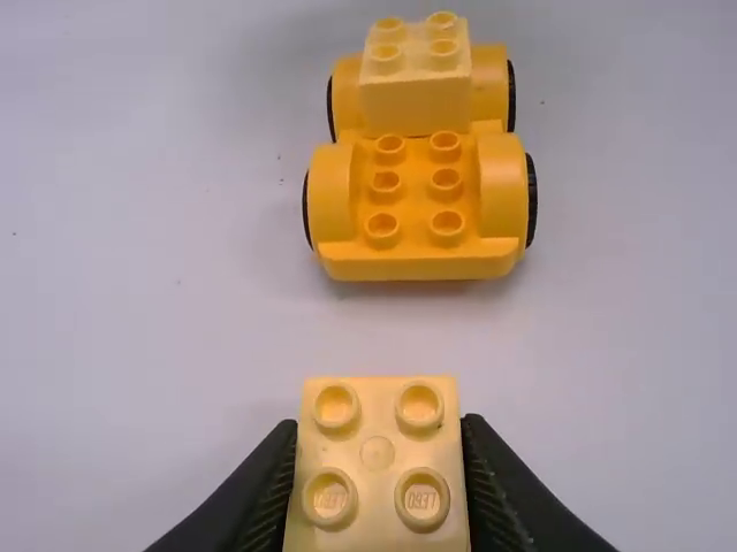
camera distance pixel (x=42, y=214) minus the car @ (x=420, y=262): 5.5 cm
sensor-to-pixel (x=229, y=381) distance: 11.8 cm
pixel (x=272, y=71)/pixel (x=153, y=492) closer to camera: pixel (x=153, y=492)
